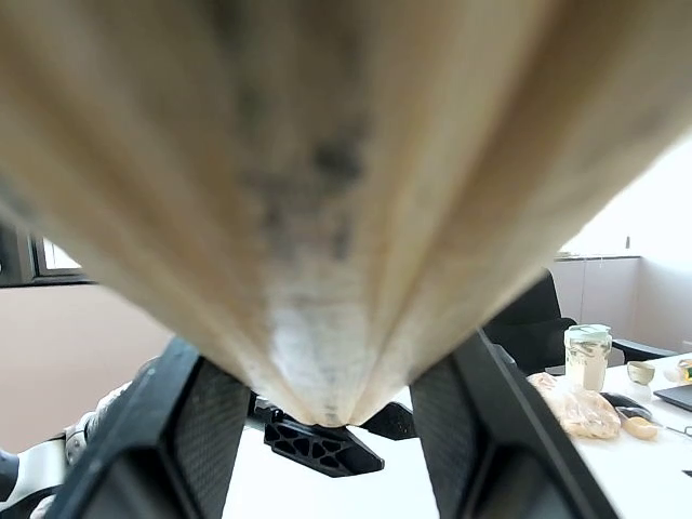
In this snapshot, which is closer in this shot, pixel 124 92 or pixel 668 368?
pixel 124 92

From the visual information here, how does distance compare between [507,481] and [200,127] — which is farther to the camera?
[507,481]

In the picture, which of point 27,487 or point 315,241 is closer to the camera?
point 315,241

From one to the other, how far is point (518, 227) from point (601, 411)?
745mm

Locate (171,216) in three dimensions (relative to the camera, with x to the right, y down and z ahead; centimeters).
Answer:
(-2.1, -0.8, 4.2)

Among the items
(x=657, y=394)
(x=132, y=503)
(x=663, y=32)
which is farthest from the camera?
(x=657, y=394)

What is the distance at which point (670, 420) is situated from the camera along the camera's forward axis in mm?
609

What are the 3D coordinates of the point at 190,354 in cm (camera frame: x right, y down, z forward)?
(-3.0, 1.5, 6.6)

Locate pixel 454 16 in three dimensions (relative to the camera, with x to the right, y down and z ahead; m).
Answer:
(0.010, -0.023, 0.029)

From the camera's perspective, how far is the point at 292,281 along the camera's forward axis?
49 millimetres

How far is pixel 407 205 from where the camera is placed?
0.134 feet

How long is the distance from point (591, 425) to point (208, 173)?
754 mm

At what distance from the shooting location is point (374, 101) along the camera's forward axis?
1.28 inches

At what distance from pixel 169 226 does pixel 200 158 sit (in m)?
0.012

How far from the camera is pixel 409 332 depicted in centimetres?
6.2

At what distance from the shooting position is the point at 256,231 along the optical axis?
0.042m

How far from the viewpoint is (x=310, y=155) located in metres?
0.035

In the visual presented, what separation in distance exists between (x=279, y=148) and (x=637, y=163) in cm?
4.2

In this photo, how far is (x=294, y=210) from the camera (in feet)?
0.130

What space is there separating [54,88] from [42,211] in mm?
15

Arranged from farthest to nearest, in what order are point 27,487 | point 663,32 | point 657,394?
point 657,394, point 27,487, point 663,32

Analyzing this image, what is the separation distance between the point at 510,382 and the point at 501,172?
41mm

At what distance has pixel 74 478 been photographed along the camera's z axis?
48 mm
